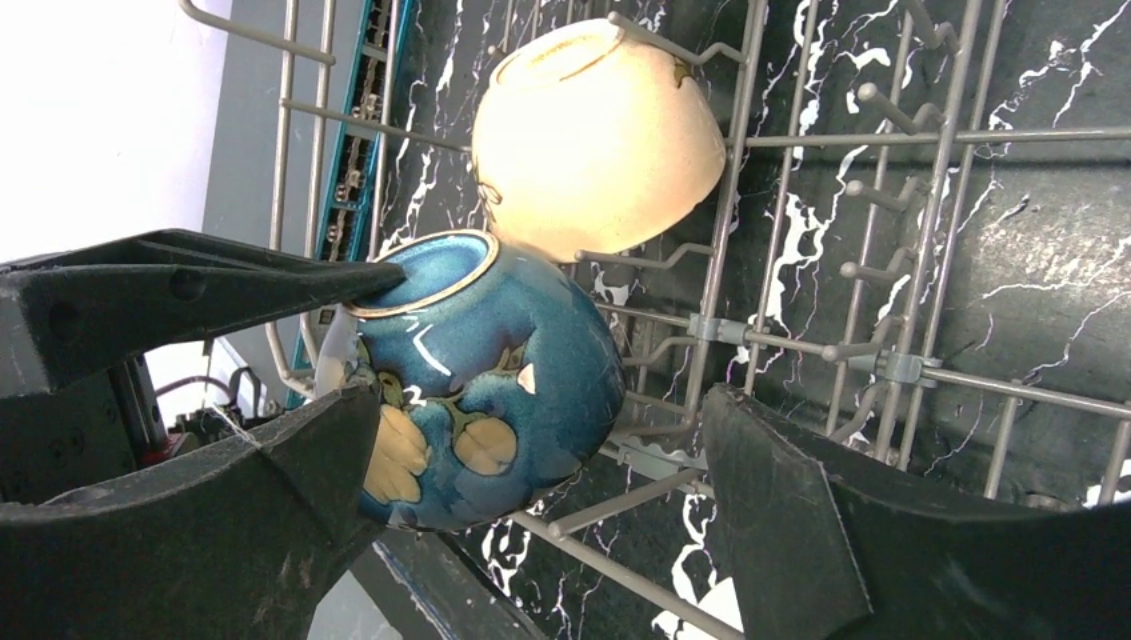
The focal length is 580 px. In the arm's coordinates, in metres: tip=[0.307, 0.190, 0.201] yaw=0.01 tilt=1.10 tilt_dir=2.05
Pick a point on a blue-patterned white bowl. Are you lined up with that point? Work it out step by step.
Blue-patterned white bowl: at (484, 347)
Going straight down, the gripper lands at: (796, 370)
Offset right in the picture ≈ -0.037 m
Offset up in the picture ≈ 0.012 m
Picture right, in the arm's axes = (cos(yaw), sin(yaw)) = (cos(0.01), sin(0.01)) = (1.000, 0.010)
Picture up, in the arm's axes = (-sin(yaw), cos(yaw)) = (-0.010, 1.000)
Move = offset right · picture right + offset up · picture up = -0.037 · (1.000, 0.010) + 0.012 · (-0.010, 1.000) = (-0.037, 0.012) m
New position = tip + move = (0.307, 0.190) + (-0.037, 0.012) = (0.270, 0.202) m
Length of the move = √((-0.037)² + 0.012²) = 0.039 m
Lined up (within 0.02 m)? 0.039 ≥ 0.02, so no
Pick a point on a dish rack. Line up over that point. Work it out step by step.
Dish rack: at (916, 123)
Going straight down, the gripper lands at: (796, 370)
Offset right in the picture ≈ 0.058 m
Offset up in the picture ≈ 0.109 m
Picture right, in the arm's axes = (cos(yaw), sin(yaw)) = (cos(0.01), sin(0.01)) = (1.000, 0.010)
Picture up, in the arm's axes = (-sin(yaw), cos(yaw)) = (-0.010, 1.000)
Move = offset right · picture right + offset up · picture up = 0.058 · (1.000, 0.010) + 0.109 · (-0.010, 1.000) = (0.057, 0.110) m
New position = tip + move = (0.307, 0.190) + (0.057, 0.110) = (0.364, 0.300) m
Length of the move = √(0.057² + 0.110²) = 0.124 m
Lined up before the move (within 0.02 m)? 0.124 ≥ 0.02, so no
